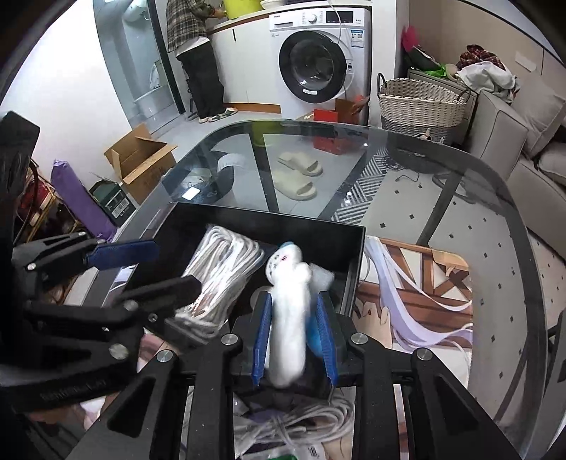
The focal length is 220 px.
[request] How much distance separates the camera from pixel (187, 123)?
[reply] I'd estimate 166 centimeters.
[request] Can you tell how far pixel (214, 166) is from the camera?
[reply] 39 centimeters from the camera.
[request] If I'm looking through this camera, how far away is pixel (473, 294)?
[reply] I'd estimate 18 centimeters.
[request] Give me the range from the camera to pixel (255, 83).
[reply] That's 131 centimeters.
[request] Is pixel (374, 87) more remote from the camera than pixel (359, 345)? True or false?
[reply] true
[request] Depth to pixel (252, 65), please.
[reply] Roughly 117 centimeters from the viewpoint.
